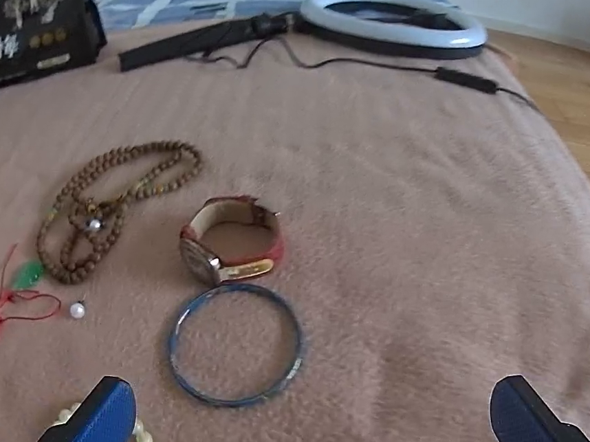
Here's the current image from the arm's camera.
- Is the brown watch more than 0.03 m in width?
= yes
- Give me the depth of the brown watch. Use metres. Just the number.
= 0.254
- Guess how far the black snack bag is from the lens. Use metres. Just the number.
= 0.389
